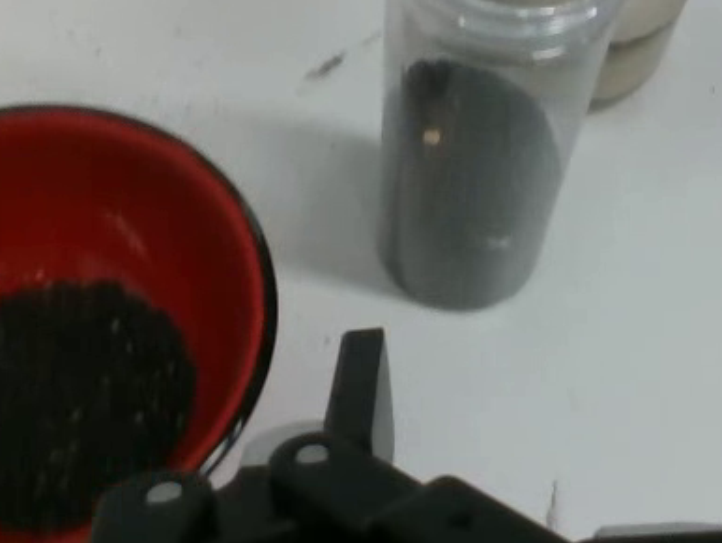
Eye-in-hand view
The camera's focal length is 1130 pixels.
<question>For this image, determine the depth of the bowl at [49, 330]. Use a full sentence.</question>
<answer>From the viewpoint of this photo, the bowl at [49, 330] is 41.5 centimetres away.</answer>
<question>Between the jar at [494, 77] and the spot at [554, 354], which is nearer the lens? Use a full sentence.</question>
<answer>Of the spot at [554, 354] and the jar at [494, 77], the shallower in depth is the jar at [494, 77].</answer>
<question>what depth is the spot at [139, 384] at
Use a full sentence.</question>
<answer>The camera's distance to the spot at [139, 384] comes out to 40.3 centimetres.</answer>
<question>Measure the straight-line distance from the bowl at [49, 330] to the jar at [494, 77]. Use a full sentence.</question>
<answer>The actual distance between the bowl at [49, 330] and the jar at [494, 77] is close to 20.2 centimetres.</answer>
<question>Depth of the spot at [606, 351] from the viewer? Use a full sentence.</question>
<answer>The distance between the lens and the spot at [606, 351] is 42.3 centimetres.</answer>
